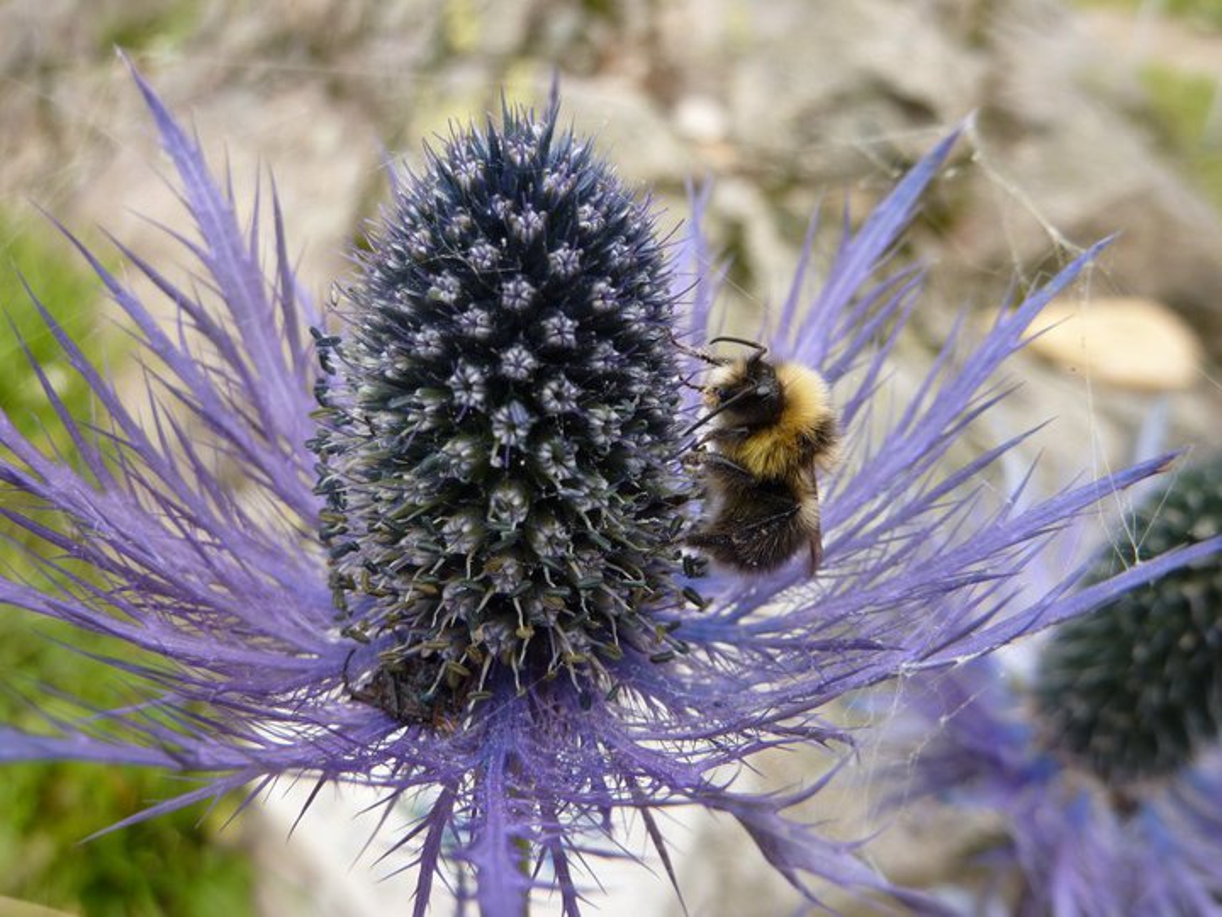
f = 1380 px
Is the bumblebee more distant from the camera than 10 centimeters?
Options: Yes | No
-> No
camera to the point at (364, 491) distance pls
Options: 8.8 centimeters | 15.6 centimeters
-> 8.8 centimeters
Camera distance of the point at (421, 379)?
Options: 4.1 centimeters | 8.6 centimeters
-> 8.6 centimeters
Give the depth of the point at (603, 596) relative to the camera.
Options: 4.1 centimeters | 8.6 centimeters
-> 8.6 centimeters
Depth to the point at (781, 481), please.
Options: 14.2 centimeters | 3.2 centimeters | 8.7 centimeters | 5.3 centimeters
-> 8.7 centimeters
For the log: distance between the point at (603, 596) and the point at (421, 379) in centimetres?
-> 1.8 centimeters
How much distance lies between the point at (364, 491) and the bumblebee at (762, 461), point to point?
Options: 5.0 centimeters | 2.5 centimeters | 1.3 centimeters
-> 2.5 centimeters
